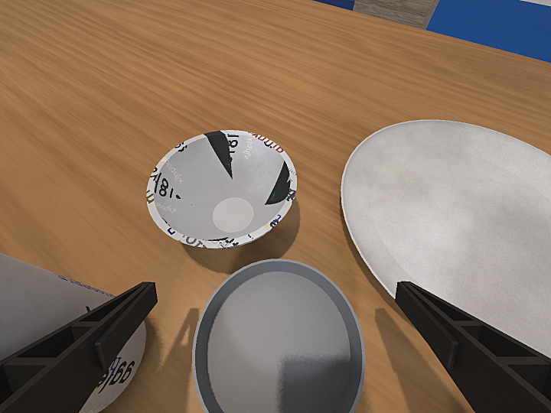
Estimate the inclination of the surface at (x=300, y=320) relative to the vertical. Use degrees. 90
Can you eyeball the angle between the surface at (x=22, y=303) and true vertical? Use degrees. 0
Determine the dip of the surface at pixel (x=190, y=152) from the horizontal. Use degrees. 69
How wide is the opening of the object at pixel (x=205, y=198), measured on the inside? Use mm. 76
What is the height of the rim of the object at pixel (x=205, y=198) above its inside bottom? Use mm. 39
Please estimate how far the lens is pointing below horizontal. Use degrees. 57
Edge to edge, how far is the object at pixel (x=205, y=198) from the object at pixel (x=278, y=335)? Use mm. 11
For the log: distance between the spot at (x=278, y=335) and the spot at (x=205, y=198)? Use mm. 98
